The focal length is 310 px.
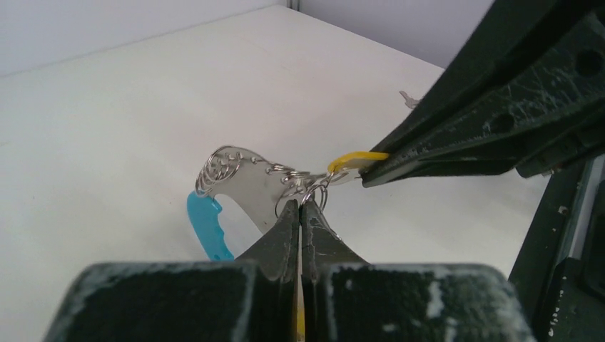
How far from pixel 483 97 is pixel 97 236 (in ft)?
1.089

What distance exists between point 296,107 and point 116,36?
365 millimetres

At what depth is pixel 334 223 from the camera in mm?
328

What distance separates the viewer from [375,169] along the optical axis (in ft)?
0.542

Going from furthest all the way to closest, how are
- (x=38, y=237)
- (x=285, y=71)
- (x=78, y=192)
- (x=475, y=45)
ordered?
1. (x=285, y=71)
2. (x=78, y=192)
3. (x=38, y=237)
4. (x=475, y=45)

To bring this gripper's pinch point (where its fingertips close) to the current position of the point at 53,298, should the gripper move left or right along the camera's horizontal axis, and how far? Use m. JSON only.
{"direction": "left", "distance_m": 0.204}

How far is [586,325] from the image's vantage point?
0.881ft

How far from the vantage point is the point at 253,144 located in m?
0.406

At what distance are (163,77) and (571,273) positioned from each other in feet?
1.955

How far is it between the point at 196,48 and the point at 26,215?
407 millimetres

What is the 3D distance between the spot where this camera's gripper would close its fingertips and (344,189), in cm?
22.0

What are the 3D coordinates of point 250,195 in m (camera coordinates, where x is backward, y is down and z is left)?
(-0.166, 0.012, 0.030)

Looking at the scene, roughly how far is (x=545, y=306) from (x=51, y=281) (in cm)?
44.3

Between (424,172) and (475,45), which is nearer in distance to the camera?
(475,45)

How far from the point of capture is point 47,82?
18.21 inches

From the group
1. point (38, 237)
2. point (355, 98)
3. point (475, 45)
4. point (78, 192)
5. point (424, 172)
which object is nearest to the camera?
point (475, 45)

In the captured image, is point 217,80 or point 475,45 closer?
point 475,45

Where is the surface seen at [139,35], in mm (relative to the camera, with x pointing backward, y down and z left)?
(-578, -261, 314)

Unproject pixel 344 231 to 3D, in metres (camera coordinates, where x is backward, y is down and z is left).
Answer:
(-0.322, 0.060, -0.042)

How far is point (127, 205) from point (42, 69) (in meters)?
0.345

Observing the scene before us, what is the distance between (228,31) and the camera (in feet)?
2.135

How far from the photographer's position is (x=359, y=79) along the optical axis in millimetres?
554

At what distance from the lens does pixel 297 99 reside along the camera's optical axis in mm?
491

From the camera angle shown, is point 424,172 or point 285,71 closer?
point 424,172

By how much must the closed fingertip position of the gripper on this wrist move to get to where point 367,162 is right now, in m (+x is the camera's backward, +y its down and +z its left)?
(-0.013, -0.023, -0.035)

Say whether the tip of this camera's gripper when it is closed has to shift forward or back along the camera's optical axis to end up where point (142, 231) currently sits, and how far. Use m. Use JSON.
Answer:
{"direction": "forward", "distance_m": 0.152}

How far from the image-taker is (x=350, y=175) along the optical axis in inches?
6.62
